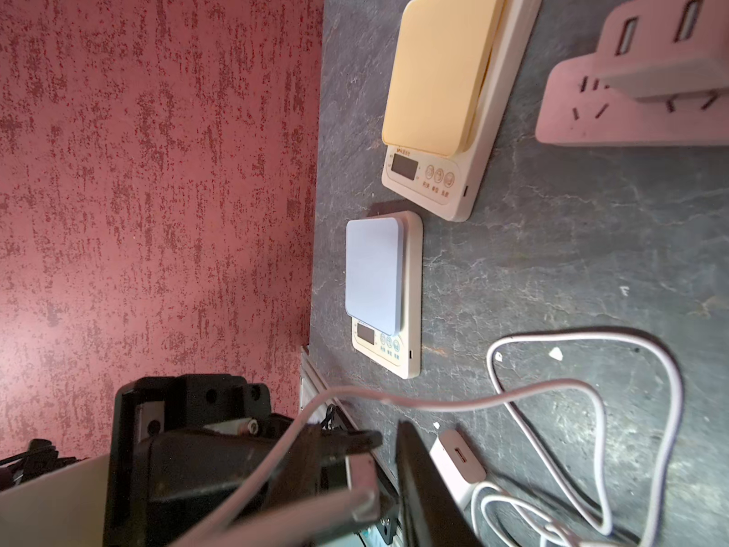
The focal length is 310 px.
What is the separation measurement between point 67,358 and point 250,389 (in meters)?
0.590

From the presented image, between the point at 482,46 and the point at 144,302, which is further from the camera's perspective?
the point at 144,302

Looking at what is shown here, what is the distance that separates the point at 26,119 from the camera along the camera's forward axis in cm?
43.8

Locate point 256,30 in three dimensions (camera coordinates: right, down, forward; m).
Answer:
(-0.206, -0.430, 0.565)

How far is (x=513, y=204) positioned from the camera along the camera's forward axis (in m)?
0.249

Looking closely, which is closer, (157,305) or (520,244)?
(520,244)

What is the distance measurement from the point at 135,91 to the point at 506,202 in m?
0.603

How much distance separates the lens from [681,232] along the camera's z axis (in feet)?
0.545

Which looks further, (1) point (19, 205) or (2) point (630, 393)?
(1) point (19, 205)

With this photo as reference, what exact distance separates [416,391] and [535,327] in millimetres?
171

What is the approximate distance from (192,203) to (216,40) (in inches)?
10.88

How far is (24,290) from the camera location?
475 millimetres

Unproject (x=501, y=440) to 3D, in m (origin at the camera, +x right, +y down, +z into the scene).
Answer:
(0.115, 0.130, 0.265)

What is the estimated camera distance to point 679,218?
0.166 meters

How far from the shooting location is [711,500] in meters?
0.161

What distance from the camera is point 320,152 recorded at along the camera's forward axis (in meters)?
0.604

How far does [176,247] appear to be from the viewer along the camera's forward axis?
56.9cm
